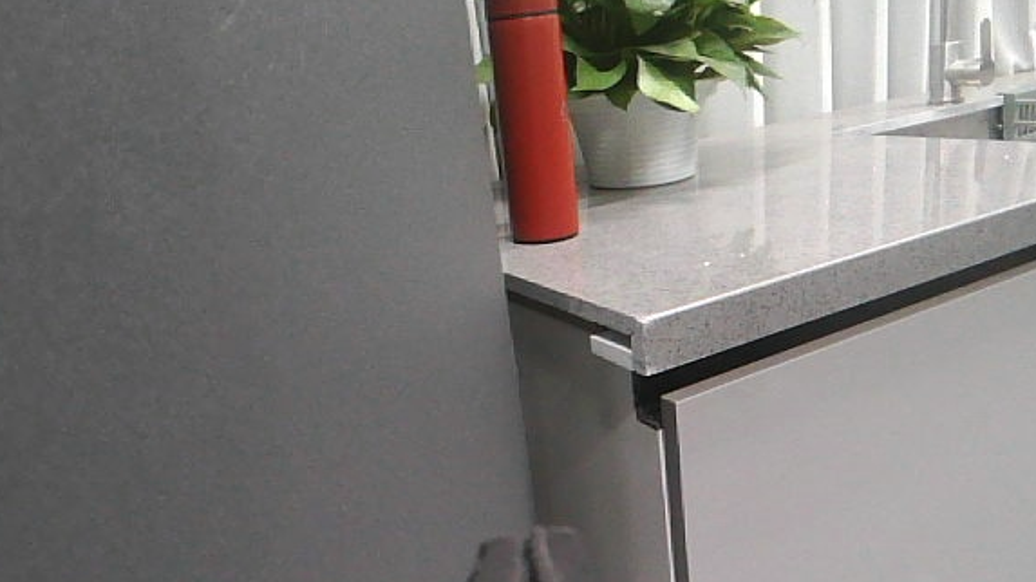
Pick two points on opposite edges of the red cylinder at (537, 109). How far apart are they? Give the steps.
Physical size ≈ 6.6 cm
Opposite edges: (499, 114), (565, 106)
Size in pixels = √((565 − 499)² + (114 − 106)²) = 66 px
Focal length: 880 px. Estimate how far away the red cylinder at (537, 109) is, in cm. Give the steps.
Depth = focal length × physical size / size in pixels = 880 × 6.6 / 66 = 88.0 cm
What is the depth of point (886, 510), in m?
0.834
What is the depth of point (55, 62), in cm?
31.9
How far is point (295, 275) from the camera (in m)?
0.410
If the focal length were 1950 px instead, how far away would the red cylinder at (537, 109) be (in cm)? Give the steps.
Depth = focal length × physical size / size in pixels = 1950 × 6.6 / 66 = 195.0 cm
